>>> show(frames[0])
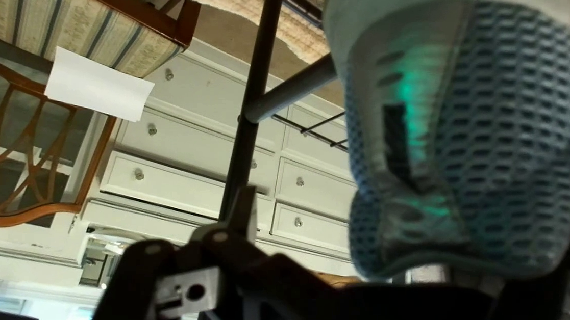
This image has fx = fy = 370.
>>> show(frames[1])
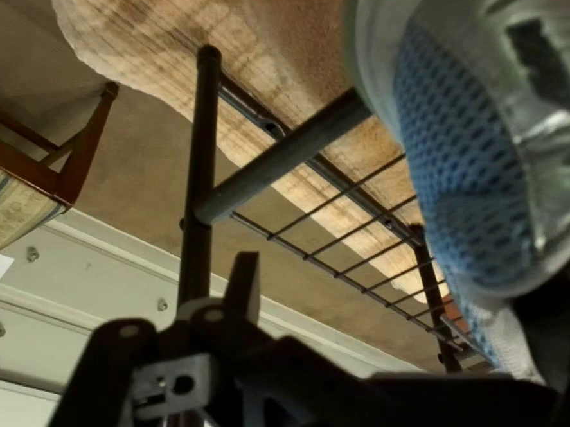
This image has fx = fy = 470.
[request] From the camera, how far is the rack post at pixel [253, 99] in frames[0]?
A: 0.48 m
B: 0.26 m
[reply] B
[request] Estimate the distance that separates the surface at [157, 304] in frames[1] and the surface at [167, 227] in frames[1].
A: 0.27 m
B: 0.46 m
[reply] A
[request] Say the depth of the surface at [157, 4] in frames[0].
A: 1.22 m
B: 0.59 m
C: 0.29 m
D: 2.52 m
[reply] A
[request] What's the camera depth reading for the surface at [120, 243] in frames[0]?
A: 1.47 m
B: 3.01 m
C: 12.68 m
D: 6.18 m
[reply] A
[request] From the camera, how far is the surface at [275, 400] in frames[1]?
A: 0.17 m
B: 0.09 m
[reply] B
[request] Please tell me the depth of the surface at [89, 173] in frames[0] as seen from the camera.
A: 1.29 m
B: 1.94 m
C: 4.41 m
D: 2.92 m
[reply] A
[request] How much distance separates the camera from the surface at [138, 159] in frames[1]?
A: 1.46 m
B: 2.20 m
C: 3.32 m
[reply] A
